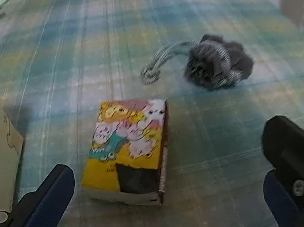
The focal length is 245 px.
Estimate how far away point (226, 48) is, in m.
0.211
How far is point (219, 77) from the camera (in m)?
0.208
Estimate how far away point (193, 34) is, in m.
0.292
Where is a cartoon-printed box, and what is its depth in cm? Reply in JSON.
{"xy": [131, 151], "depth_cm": 15.0}
